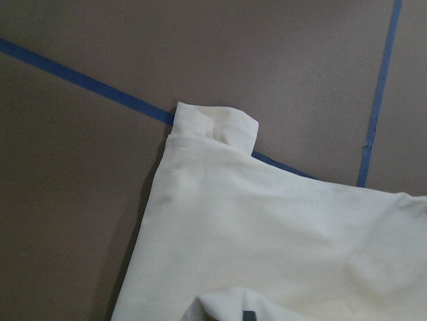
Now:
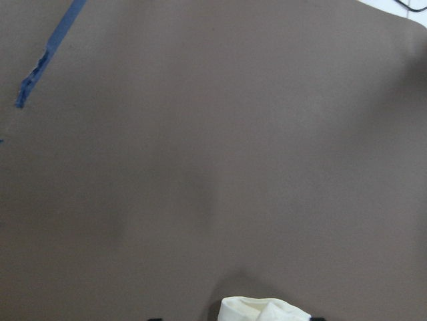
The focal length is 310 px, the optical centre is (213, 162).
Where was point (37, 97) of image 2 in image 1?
out of view
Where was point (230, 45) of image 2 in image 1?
out of view
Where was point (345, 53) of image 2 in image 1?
out of view
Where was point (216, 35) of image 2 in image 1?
out of view
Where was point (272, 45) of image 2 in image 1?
out of view
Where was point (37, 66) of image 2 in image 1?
out of view
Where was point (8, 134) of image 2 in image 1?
out of view
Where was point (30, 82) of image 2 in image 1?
out of view
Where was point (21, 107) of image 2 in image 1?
out of view
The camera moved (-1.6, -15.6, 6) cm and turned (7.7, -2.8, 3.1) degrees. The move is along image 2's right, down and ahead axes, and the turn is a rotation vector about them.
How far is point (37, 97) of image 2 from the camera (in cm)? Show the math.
In image 1: out of view, so can't triangulate
Depth by eye: about 24.4 cm
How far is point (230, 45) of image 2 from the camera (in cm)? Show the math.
In image 1: out of view, so can't triangulate
Depth by eye: about 29.7 cm
